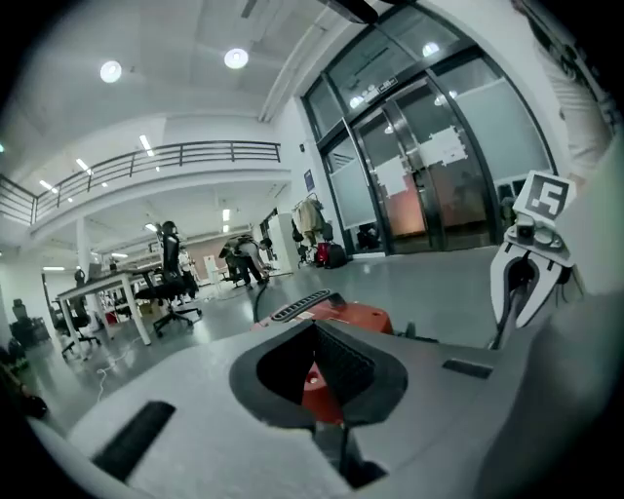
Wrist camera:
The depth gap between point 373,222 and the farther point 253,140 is 89 cm.
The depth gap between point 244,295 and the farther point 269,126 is 167 cm.
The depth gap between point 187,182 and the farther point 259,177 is 90 cm.
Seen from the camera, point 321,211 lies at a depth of 279 cm.
